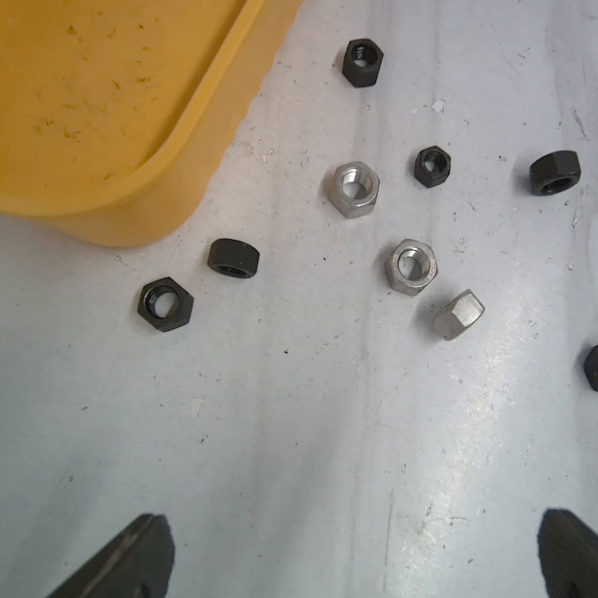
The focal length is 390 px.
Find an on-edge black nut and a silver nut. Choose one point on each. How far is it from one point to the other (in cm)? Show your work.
On-edge black nut: at (232, 259), depth ≈ 17.6 cm
Silver nut: at (412, 264), depth ≈ 20.5 cm
Difference in the image plane ≈ 8.6 cm
Depth difference = 20.5 - 17.6 = 2.9 cm
Total distance = sqrt(difference in the image plane^2 + depth difference^2) = sqrt(8.6^2 + 2.9^2) = 9.1 cm
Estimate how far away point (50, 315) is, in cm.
17.9
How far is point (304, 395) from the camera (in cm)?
18.8
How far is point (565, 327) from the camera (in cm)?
21.5
